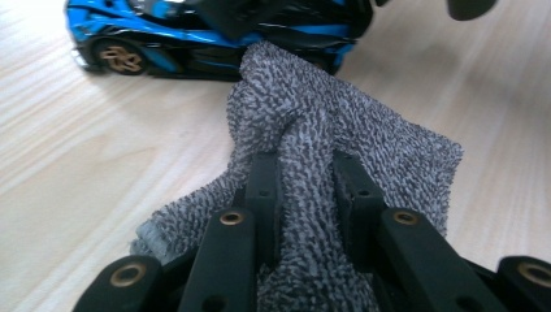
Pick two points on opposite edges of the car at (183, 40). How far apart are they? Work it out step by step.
Physical size: about 13.0 cm
Endpoints: (73, 40), (356, 40)
Size in the image = 356 - 73 = 283 px
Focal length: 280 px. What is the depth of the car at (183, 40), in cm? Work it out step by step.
Distance from the camera = focal length * physical size / size in the image = 280 * 13.0 / 283 = 12.9 cm
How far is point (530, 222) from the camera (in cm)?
13.3
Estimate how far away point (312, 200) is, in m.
0.083
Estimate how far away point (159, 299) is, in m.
0.056
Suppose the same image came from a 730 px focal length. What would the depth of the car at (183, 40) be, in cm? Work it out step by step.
Distance from the camera = focal length * physical size / size in the image = 730 * 13.0 / 283 = 33.5 cm
